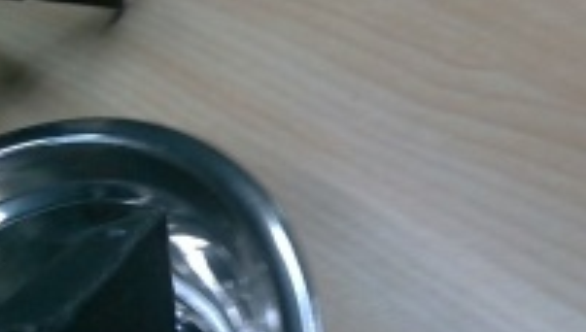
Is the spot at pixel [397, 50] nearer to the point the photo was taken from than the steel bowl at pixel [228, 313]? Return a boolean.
False

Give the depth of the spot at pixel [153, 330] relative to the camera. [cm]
Close to 8.9cm.

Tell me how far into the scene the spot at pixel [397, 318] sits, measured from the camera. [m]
The depth is 0.154m.

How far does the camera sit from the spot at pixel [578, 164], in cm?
Approximately 16.5cm.

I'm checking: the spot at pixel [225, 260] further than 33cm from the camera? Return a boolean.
False

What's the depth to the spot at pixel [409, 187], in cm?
Maybe 17.7cm.

